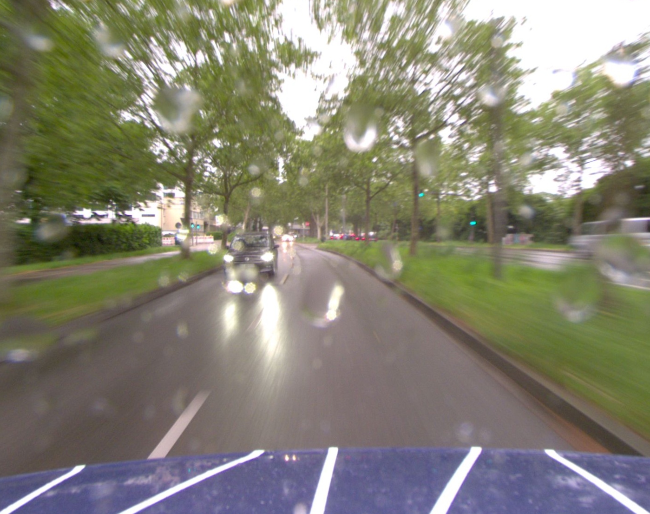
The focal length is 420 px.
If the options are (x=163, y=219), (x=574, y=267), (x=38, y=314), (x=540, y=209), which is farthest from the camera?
(x=163, y=219)

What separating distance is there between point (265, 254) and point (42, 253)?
53.9 ft

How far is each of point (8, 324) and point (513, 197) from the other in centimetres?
4156

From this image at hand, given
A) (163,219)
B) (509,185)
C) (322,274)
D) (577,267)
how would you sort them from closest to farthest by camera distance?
(577,267)
(322,274)
(509,185)
(163,219)

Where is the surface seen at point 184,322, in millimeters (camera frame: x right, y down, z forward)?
(-2708, 1255, 8310)

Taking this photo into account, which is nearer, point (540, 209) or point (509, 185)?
point (509, 185)

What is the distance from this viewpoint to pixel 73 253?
27237 mm

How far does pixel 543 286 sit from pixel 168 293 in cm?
961

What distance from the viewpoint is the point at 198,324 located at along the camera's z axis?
8.02m

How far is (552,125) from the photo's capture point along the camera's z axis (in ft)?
85.6

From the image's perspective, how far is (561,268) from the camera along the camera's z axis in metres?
9.96

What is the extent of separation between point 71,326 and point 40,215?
19.4m

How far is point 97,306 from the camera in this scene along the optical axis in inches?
366

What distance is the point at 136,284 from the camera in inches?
488

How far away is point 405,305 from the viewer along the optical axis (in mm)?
8721

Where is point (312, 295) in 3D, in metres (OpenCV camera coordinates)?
(-0.30, 0.98, 10.93)

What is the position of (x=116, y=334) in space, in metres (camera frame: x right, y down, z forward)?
(-3.61, 1.34, 7.52)

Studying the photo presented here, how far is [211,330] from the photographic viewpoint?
7548mm

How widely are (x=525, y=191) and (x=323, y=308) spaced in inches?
1408

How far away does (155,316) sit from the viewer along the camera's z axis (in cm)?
899

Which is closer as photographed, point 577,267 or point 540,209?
point 577,267

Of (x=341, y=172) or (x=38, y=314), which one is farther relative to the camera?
(x=341, y=172)

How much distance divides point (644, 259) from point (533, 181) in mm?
27208
